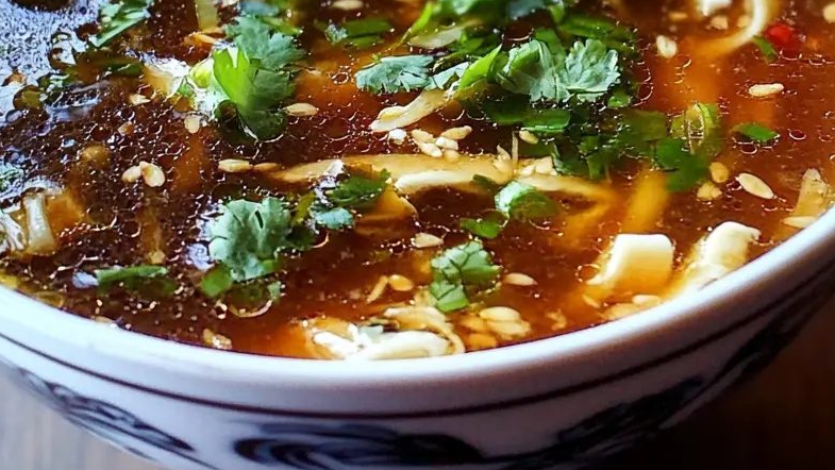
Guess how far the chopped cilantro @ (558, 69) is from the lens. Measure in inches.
About 11.3 in
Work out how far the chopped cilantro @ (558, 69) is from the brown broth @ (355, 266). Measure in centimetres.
About 4.5 cm
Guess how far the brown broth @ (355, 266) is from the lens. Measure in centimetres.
About 26.3 cm
